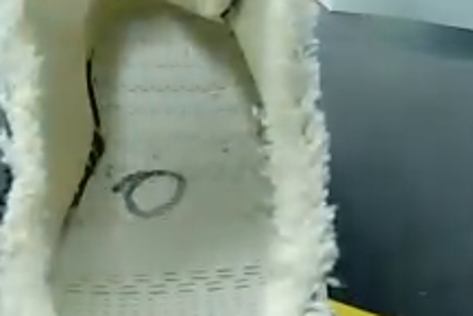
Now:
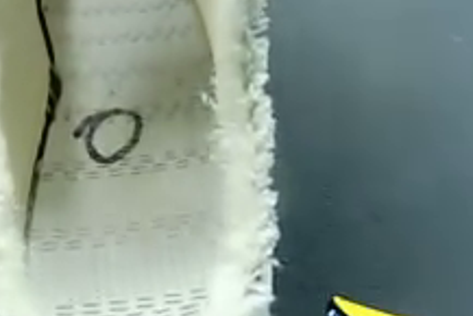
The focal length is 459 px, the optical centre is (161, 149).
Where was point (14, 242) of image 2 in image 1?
[37, 242]
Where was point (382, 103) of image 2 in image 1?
[430, 183]
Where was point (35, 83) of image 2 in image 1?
[79, 128]
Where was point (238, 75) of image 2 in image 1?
[289, 88]
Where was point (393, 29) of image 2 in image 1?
[436, 119]
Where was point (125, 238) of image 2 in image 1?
[159, 288]
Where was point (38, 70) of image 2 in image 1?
[82, 122]
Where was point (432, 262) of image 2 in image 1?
out of view
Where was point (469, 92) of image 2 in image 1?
out of view
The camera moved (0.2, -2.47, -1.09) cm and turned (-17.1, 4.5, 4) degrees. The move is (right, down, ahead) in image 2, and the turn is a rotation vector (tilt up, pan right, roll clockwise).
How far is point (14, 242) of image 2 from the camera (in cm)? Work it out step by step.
In image 1: (37, 242)
Lens distortion: too large to triangulate
Estimated depth ≈ 8.9 cm
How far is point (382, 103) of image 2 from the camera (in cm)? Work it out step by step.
In image 1: (430, 183)
Lens distortion: too large to triangulate
Estimated depth ≈ 18.6 cm
